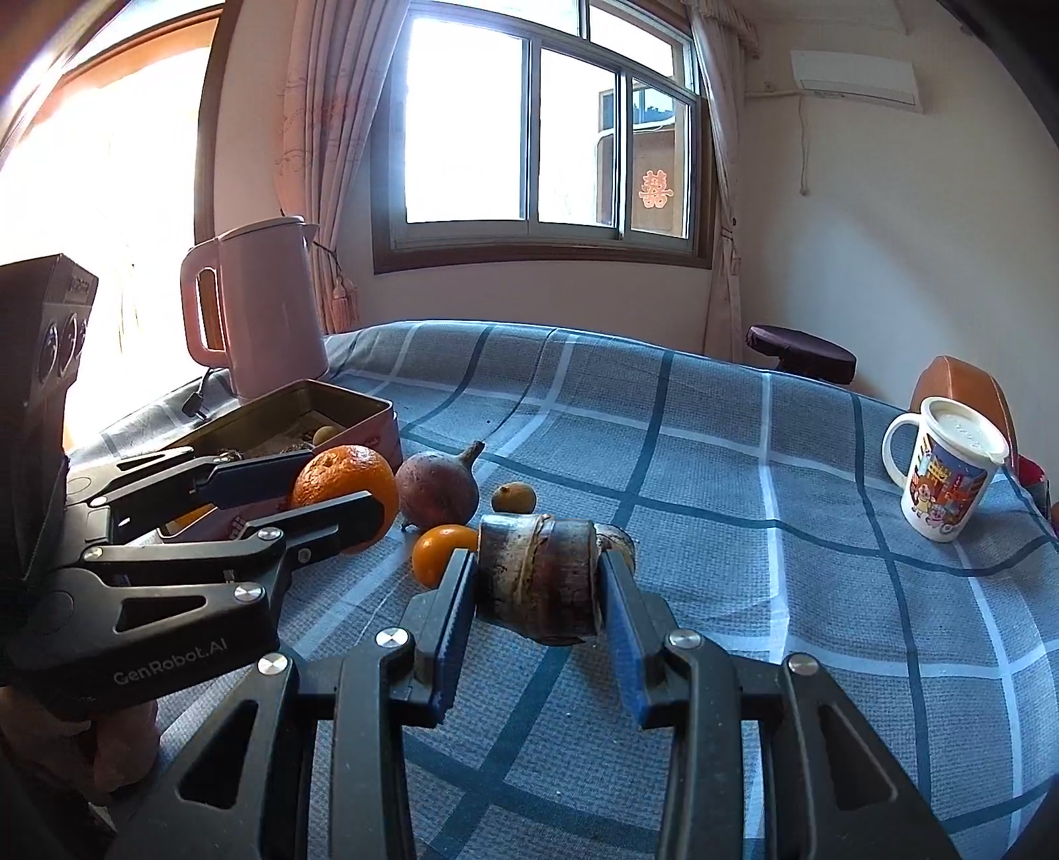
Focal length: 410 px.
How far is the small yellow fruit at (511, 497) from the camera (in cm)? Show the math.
Physical size ~ 2.7 cm
Endpoints: (492, 497), (536, 497)
Apparent size = 536 - 492 = 44 px
Depth = focal length * physical size / apparent size = 410 * 2.7 / 44 = 25.2 cm
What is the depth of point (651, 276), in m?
1.757
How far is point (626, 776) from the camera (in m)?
0.116
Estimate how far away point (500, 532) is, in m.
0.115
